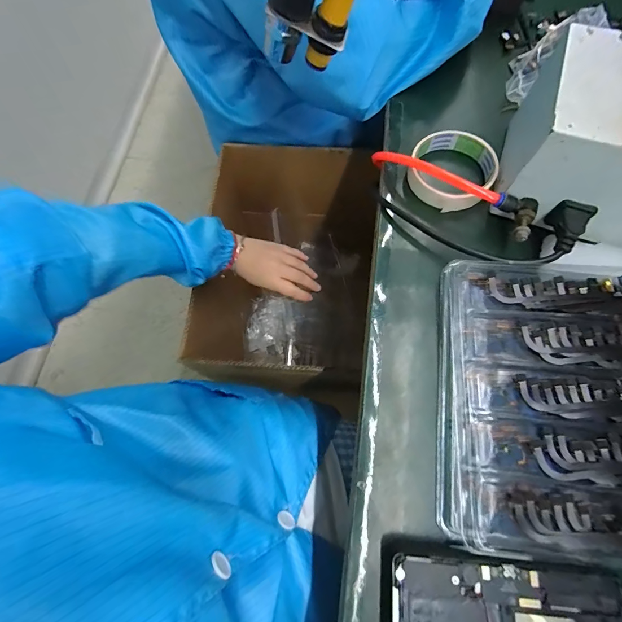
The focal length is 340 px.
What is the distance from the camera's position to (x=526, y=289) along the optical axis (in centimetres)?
27.9

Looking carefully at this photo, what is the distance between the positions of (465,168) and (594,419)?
10.54 inches

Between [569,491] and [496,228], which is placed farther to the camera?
[496,228]

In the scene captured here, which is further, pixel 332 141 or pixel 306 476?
pixel 332 141

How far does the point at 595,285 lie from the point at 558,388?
0.309 feet

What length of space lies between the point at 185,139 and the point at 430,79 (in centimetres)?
117.6

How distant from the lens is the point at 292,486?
0.367m

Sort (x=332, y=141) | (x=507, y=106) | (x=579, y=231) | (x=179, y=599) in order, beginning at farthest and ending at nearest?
(x=332, y=141) → (x=507, y=106) → (x=579, y=231) → (x=179, y=599)

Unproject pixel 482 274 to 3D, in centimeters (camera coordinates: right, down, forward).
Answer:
(15.1, -3.2, 29.7)

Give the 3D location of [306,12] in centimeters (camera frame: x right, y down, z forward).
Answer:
(-0.3, -18.0, 20.3)

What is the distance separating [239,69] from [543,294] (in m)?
0.521

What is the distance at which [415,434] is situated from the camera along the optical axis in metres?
0.277

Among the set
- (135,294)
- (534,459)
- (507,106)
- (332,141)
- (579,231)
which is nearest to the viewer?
(534,459)

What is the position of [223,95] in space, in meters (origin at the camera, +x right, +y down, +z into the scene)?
(-0.145, -0.357, 0.558)

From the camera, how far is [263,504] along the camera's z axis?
32.7 centimetres

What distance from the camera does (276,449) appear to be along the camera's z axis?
39.3cm

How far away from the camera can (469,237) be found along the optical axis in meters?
0.343

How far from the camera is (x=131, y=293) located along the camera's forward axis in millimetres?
1074

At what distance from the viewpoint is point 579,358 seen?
25.9cm

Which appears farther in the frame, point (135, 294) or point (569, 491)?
point (135, 294)

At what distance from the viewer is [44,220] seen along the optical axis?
0.929 feet

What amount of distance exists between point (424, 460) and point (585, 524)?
0.352ft

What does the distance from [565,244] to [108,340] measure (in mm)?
1130
